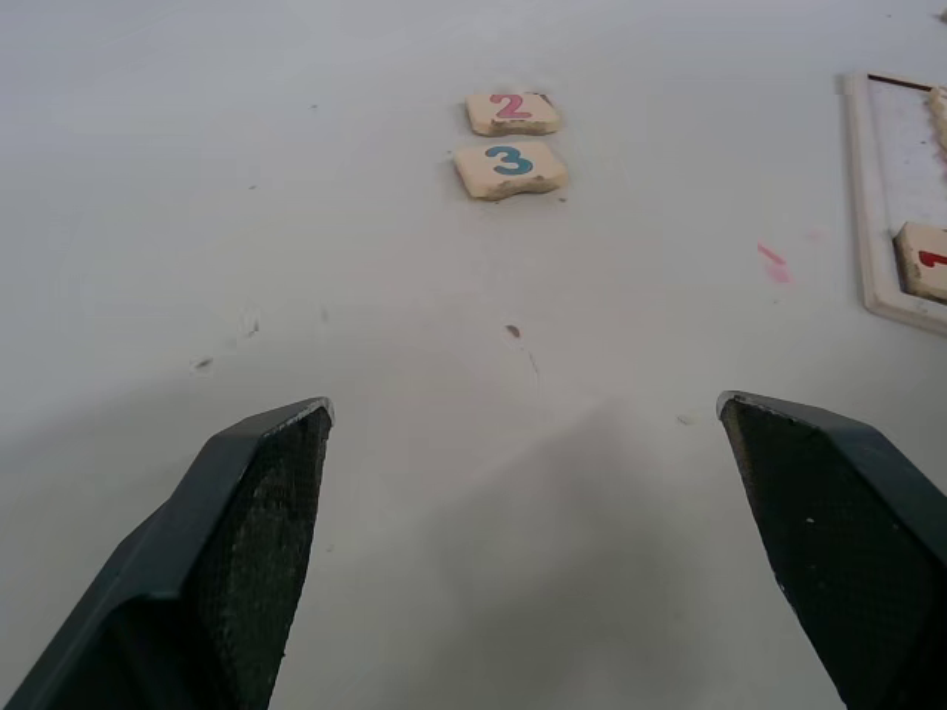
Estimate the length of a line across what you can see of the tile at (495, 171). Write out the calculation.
Actual size: about 3.5 cm
Edges: (462, 177), (558, 161)
Apparent size = sqrt((558 - 462)^2 + (177 - 161)^2) = 97 px
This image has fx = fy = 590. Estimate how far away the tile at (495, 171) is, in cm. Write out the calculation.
Depth = focal length * actual size / apparent size = 590 * 3.5 / 97 = 21.3 cm
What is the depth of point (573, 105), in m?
0.25
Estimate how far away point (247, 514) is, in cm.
6.7
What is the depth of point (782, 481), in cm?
8.3
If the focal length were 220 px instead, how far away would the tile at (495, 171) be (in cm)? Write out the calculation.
Depth = focal length * actual size / apparent size = 220 * 3.5 / 97 = 7.9 cm
